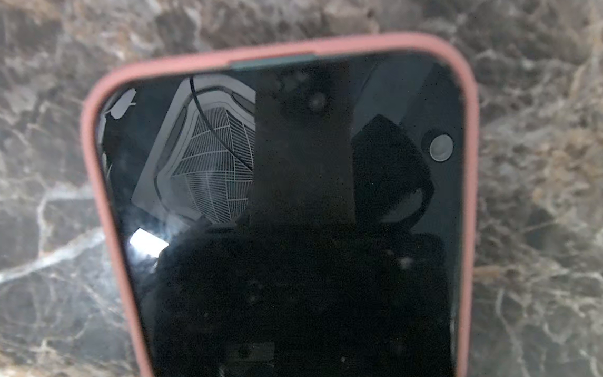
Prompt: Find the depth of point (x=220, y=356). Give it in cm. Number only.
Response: 8.4

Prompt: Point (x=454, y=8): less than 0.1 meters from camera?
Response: yep

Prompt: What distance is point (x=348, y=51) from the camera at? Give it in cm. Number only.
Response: 7.2

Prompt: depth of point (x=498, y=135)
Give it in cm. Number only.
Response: 7.7

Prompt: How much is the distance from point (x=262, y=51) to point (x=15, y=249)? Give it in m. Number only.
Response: 0.070

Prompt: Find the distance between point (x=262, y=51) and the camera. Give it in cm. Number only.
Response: 7.2

